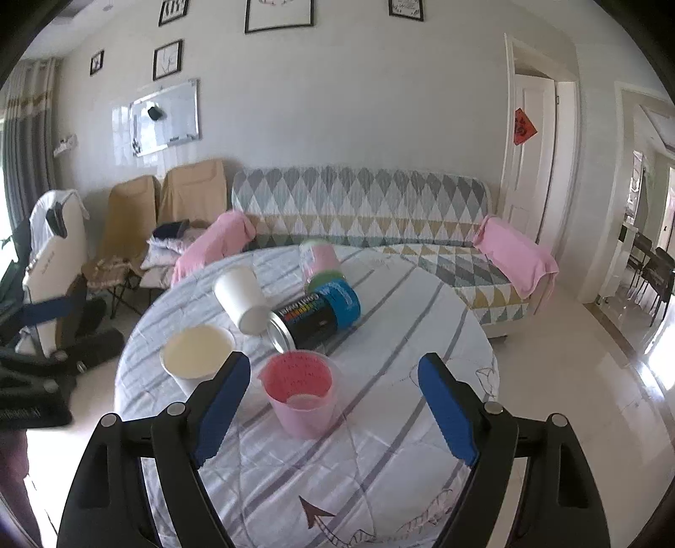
[request] Who is nearer to the camera, the surface at (303, 144) or the surface at (245, 466)?
[reply] surface at (245, 466)
[request] The surface at (349, 339) and the surface at (363, 96): which of them is farther from the lens?
[reply] surface at (363, 96)
[request] Work out how far the surface at (245, 466) is from the surface at (264, 316). I need it in feet.
[reply] 0.6
[request] So how much further back is the surface at (158, 229) than the surface at (264, 316), then, in feet?
[reply] 2.9
[request] Determine whether the surface at (495, 200) is located at a distance greater than 2.8 ft from the camera. Write 1 for yes and 0 for no.
[reply] 1
